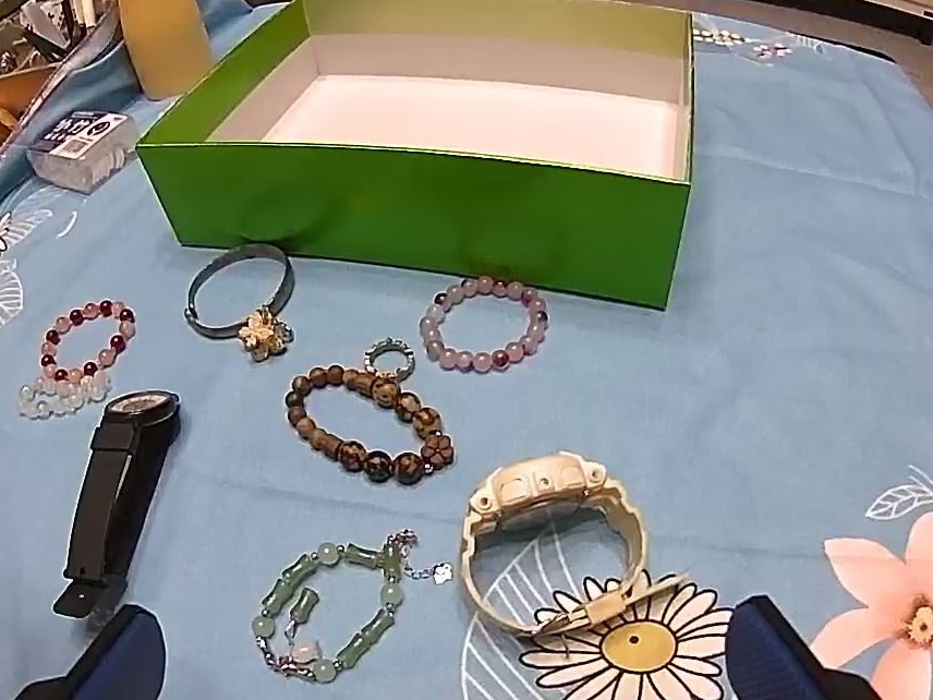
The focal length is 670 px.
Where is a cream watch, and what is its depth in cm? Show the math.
Pixel: (558, 480)
Edge pixels: (508, 466), (594, 626)
Apparent size = √((594 - 508)² + (626 - 466)²) = 182 px
Actual size ≈ 6.0 cm
Depth = focal length · actual size / apparent size = 670 · 6.0 / 182 = 22.1 cm
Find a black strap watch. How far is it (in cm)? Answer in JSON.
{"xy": [134, 431], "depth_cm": 25.3}
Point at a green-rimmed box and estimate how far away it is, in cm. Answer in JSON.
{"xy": [444, 131], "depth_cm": 40.2}
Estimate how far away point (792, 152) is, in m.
0.375
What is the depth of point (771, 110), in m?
0.407
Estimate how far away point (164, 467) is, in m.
0.276
